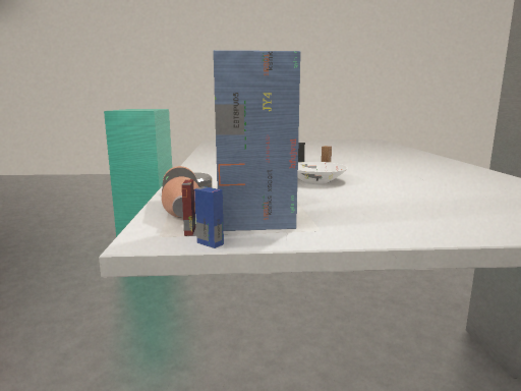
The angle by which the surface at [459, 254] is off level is 88°.
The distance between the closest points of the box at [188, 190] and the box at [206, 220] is 2.4 centimeters.
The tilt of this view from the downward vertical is 76°.
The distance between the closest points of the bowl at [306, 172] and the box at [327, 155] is 14.5 centimeters.
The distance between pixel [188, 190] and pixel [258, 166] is 10.2 centimeters.
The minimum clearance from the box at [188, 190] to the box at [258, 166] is 3.3 centimeters.
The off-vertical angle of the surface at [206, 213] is 0°.
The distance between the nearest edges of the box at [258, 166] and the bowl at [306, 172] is 21.9 centimeters.
